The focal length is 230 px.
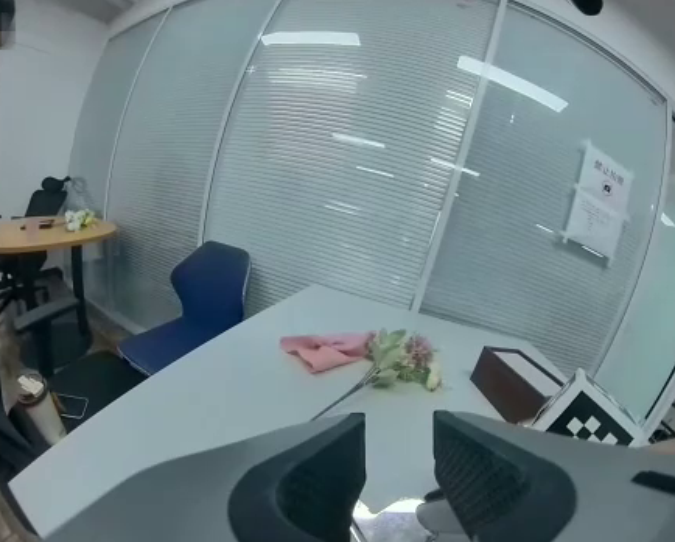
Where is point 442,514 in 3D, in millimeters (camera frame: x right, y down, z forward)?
(73, 199, 118)

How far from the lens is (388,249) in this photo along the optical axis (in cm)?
94.5

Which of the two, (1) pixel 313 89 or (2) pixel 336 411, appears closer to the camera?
(2) pixel 336 411

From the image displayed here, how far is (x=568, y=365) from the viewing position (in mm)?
747

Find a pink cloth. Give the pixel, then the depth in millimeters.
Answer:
(324, 352), 482 millimeters

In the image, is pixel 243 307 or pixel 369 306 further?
pixel 243 307

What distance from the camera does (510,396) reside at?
0.335 metres

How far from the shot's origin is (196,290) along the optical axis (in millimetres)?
1059

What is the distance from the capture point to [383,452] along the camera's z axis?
0.871 ft

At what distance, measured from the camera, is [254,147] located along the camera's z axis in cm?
106.2

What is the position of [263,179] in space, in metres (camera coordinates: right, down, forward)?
(-0.340, -0.408, 1.066)

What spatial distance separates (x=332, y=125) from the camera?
0.949 m

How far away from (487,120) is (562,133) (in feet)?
1.190

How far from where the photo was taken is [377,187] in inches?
36.53

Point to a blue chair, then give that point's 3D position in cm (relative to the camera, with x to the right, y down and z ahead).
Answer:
[204, 288], at (-60.2, 6.8, 104.6)

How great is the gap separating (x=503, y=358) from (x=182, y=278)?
1309mm

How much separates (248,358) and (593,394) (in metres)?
0.498

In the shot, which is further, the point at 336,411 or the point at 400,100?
the point at 400,100

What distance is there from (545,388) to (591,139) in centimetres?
117.3
